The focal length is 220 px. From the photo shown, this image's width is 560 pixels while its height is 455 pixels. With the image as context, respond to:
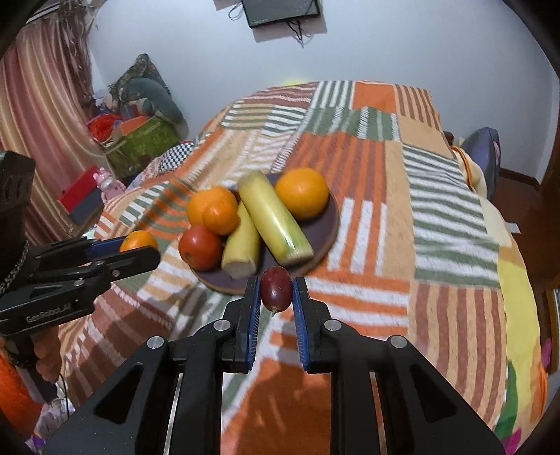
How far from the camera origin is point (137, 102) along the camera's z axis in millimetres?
1128

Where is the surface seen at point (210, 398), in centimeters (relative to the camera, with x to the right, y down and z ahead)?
(-1.7, 4.4, 4.3)

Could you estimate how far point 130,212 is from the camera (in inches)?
14.78

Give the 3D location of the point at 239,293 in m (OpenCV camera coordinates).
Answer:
(-0.033, 0.061, 0.206)

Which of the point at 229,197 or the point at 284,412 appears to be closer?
the point at 284,412

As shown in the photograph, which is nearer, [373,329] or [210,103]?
[373,329]

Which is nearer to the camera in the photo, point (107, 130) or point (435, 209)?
point (435, 209)

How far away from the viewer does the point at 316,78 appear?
1005mm

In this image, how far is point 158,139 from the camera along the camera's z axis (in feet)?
4.342

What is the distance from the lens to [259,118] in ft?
1.506

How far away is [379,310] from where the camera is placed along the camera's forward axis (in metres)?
0.169

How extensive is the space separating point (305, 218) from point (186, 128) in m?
1.652

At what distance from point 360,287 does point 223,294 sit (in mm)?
137

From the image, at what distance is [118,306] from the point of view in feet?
0.750

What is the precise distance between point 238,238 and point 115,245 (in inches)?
4.82

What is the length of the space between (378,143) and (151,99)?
1.557 m

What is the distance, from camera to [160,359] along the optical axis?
0.179 ft

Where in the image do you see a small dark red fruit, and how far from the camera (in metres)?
(276, 287), 0.111 metres

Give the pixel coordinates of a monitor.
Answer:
(280,12)
